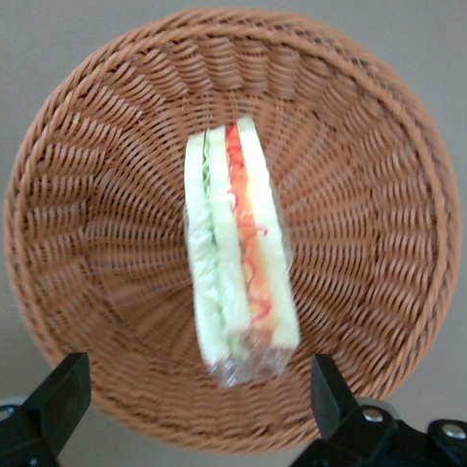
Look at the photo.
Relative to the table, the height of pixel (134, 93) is 1.2 inches.
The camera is 11.3 inches above the table.
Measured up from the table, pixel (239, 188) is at 3.0 inches.
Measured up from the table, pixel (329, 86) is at 1.5 inches.
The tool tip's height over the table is 5.5 inches.
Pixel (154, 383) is 1.2 inches above the table.
